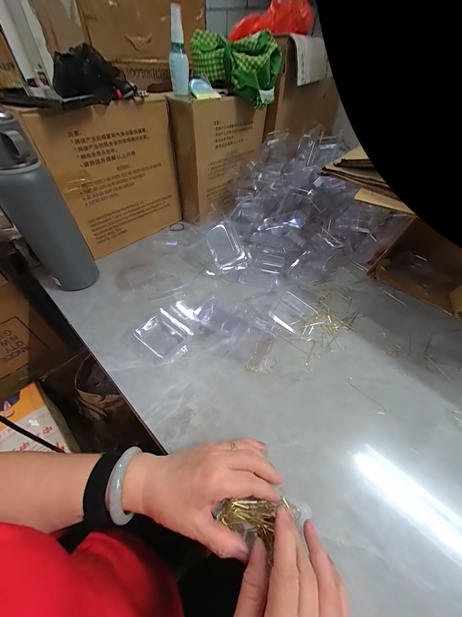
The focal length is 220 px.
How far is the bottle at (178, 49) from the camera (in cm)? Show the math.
Endpoints: (174, 2), (180, 96)
Actual span ≈ 18.9 cm
Apparent span = √((180 - 174)² + (96 - 2)²) = 94 px
Depth = focal length × actual span / apparent span = 220 × 18.9 / 94 = 44.2 cm
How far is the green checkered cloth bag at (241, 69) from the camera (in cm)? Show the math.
Endpoints: (192, 66), (281, 66)
Actual span ≈ 20.5 cm
Apparent span = 281 - 192 = 89 px
Depth = focal length × actual span / apparent span = 220 × 20.5 / 89 = 50.7 cm
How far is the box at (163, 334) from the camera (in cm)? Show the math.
Endpoints: (149, 319), (184, 352)
Actual span ≈ 8.4 cm
Apparent span = √((184 - 149)² + (352 - 319)²) = 48 px
Depth = focal length × actual span / apparent span = 220 × 8.4 / 48 = 38.5 cm
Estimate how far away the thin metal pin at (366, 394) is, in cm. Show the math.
Endpoints: (350, 376), (385, 414)
Actual span ≈ 7.8 cm
Apparent span = √((385 - 350)² + (414 - 376)²) = 52 px
Depth = focal length × actual span / apparent span = 220 × 7.8 / 52 = 33.0 cm
